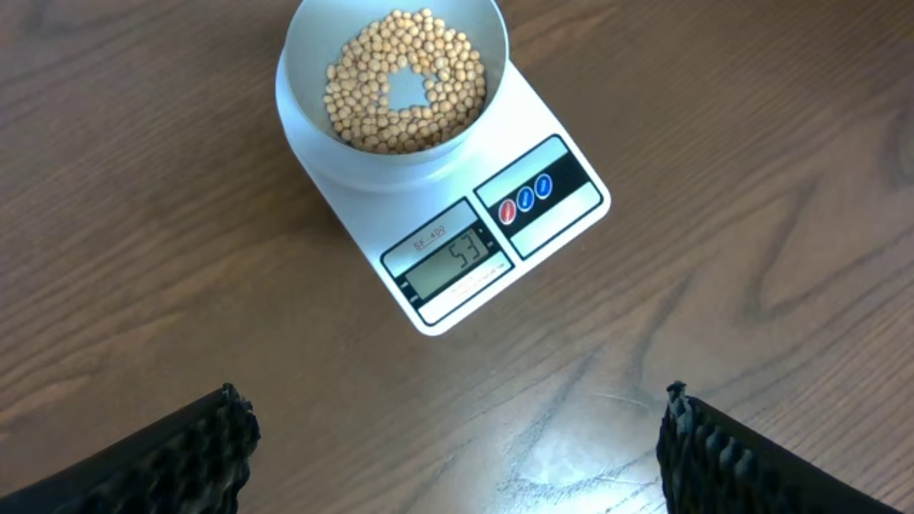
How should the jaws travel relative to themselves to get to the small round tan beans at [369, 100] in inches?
left: 2.2in, up: 1.3in and forward: 8.7in
